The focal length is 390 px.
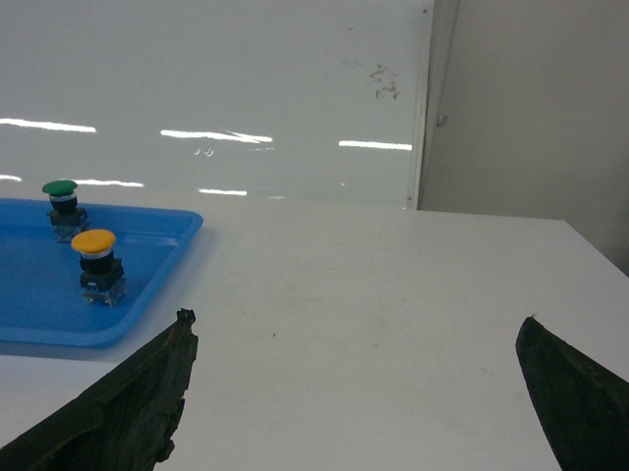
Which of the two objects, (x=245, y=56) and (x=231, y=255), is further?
(x=245, y=56)

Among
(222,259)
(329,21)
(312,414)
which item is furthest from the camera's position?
(329,21)

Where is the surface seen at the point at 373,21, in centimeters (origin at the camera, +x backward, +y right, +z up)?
(-65.8, 9.1, 37.8)

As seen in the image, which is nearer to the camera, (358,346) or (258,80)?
(358,346)

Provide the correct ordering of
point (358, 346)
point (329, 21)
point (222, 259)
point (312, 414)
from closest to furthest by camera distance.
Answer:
point (312, 414), point (358, 346), point (222, 259), point (329, 21)

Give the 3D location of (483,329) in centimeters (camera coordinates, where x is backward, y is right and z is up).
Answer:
(-42.0, 17.5, -9.3)

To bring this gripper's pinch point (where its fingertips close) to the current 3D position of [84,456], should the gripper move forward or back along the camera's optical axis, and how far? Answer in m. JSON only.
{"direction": "back", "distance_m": 0.041}

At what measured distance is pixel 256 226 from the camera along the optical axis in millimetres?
591

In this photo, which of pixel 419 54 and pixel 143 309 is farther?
pixel 419 54

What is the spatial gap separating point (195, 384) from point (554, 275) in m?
0.469

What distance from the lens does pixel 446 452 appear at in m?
0.295

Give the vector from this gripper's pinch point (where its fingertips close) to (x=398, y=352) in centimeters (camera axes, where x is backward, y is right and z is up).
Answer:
(-28.3, 6.8, -8.5)

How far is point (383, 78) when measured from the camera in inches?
26.47

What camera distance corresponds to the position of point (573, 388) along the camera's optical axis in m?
0.080

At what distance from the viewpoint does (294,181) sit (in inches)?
27.37

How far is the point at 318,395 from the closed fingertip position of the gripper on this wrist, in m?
0.257

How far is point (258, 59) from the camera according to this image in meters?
0.665

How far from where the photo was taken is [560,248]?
588 mm

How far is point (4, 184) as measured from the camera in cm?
67.6

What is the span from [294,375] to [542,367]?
28.6 cm

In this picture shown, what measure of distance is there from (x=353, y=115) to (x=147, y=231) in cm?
38.7

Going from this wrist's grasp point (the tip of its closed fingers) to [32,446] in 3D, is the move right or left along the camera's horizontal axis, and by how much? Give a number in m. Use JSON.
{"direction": "left", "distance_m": 0.053}

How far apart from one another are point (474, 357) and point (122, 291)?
0.369 meters

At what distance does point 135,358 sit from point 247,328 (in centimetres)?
32.7

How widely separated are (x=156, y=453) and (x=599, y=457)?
0.290 feet

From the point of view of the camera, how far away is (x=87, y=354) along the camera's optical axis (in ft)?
1.149

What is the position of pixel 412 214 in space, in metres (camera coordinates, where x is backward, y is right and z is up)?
(-0.658, 0.154, 0.049)
